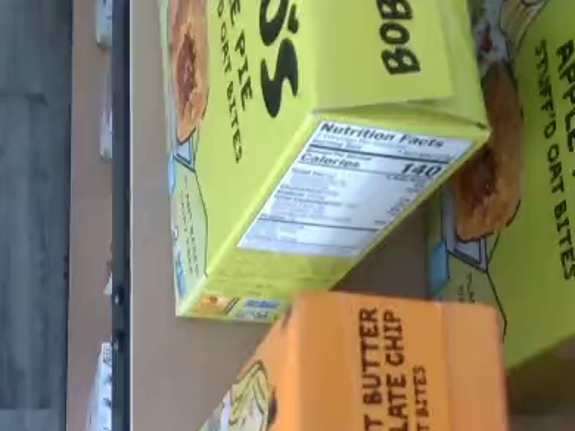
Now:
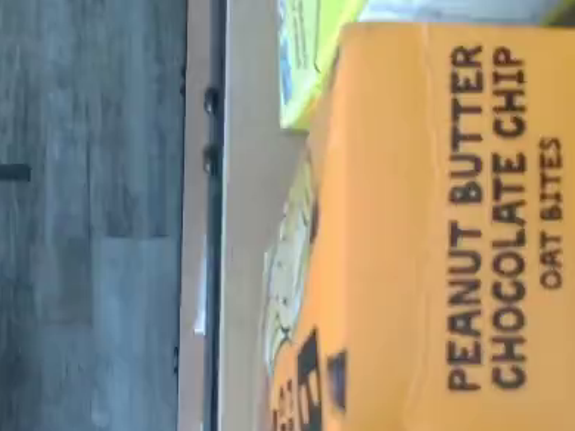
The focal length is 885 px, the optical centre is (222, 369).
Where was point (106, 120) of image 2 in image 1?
out of view
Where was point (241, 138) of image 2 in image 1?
[144, 323]
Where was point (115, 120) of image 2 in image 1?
[1, 301]
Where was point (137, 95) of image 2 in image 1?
[22, 279]
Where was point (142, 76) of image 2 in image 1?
[26, 262]
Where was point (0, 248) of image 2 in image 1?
out of view
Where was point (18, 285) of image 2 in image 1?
out of view
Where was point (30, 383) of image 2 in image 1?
out of view
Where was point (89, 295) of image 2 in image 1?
out of view
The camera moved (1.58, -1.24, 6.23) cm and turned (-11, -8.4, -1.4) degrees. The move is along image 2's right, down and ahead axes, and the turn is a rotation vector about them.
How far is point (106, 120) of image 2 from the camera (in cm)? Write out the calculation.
Same point in image 1: out of view, so can't triangulate
Estimated depth ≈ 101.9 cm
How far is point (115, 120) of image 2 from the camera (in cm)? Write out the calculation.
Same point in image 1: (1, 301)
Lens distortion: small
Corrected for the turn = (1, 301) rotated by (11, 8.4, 1.4) degrees = (134, 125)
Disparity in x = 134 - 115 = 19 px
Pixels from centre = 134 - 222 = -88 px
Depth = (focal length · move right - pixels from centre · move ahead) / disparity = (885 · 1.58 - (-88) · 6.23) / 19 = (1398.3 - (-548.24)) / 19 = 1946.54 / 19 = 102.4 cm
